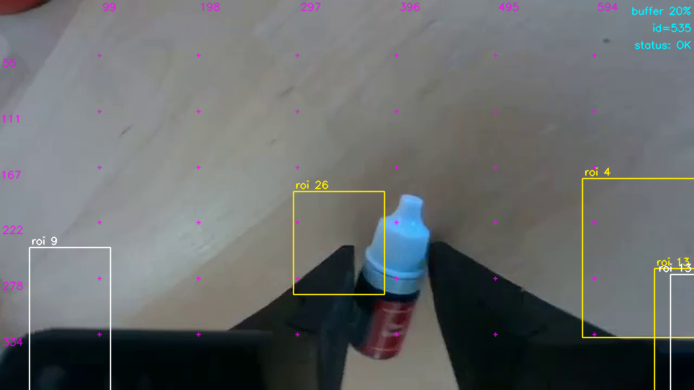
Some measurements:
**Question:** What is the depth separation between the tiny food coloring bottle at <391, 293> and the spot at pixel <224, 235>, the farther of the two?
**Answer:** 1.5 inches.

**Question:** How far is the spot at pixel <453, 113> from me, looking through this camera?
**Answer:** 4.0 inches.

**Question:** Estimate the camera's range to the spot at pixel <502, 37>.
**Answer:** 3.6 inches.

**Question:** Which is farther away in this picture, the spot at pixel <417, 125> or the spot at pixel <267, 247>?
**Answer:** The spot at pixel <267, 247>.

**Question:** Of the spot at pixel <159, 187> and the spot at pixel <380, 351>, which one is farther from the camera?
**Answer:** The spot at pixel <159, 187>.

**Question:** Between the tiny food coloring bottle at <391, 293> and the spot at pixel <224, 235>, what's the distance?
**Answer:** 2.8 inches.

